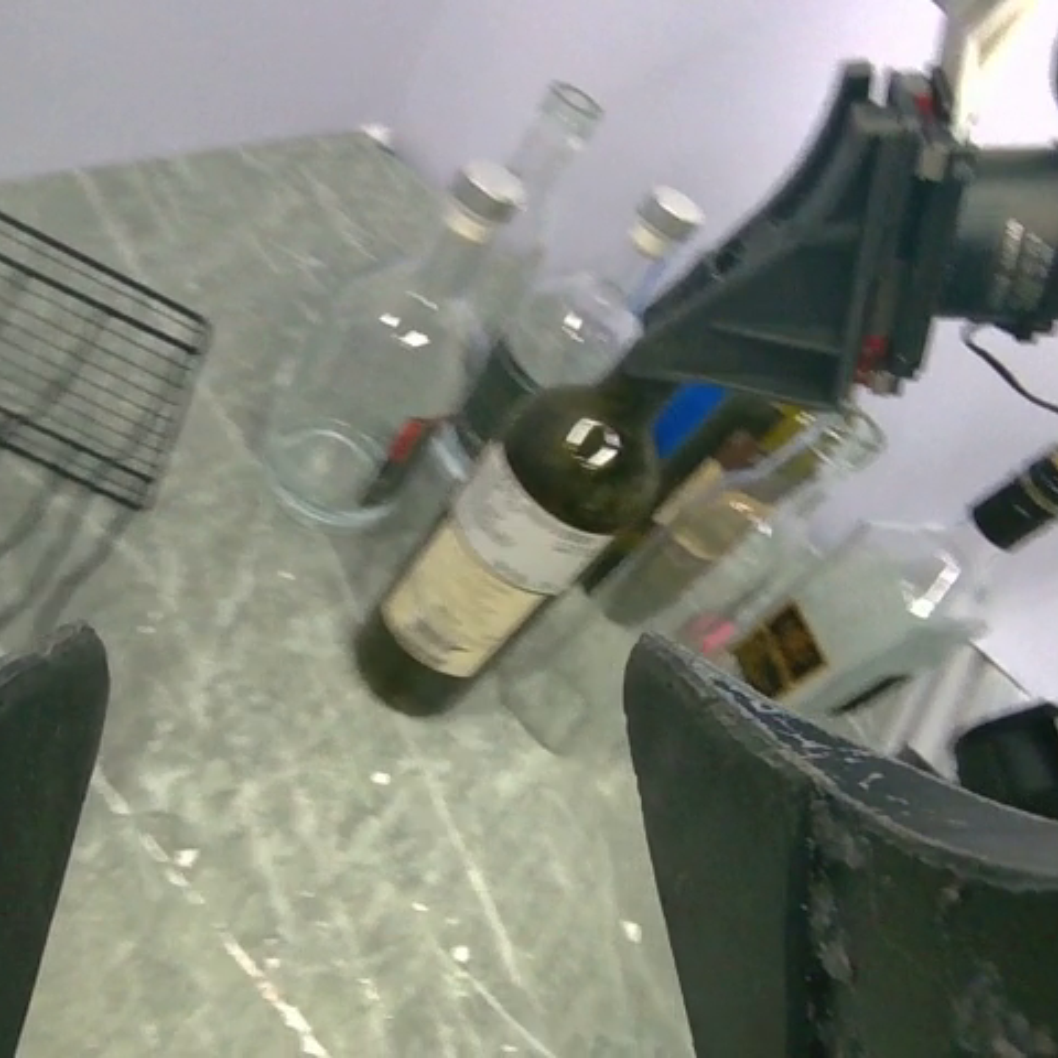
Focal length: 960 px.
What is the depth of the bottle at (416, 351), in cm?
52.5
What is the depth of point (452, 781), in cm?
52.2
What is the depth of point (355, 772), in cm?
49.9
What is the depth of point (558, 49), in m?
0.839
